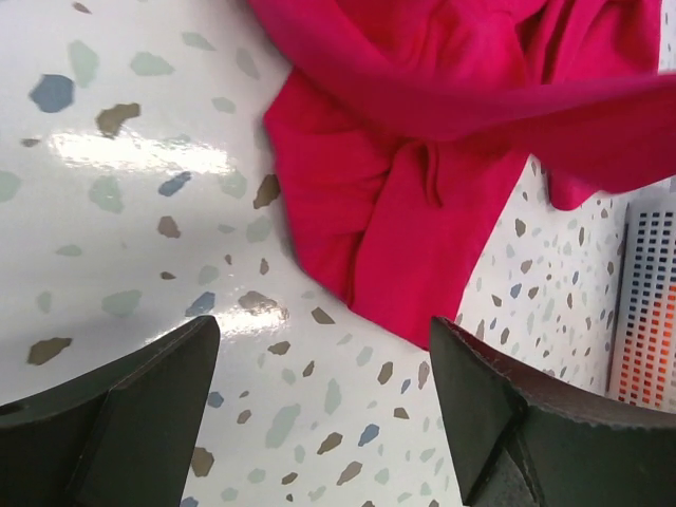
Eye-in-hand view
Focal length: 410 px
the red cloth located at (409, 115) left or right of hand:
right
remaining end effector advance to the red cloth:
117 mm
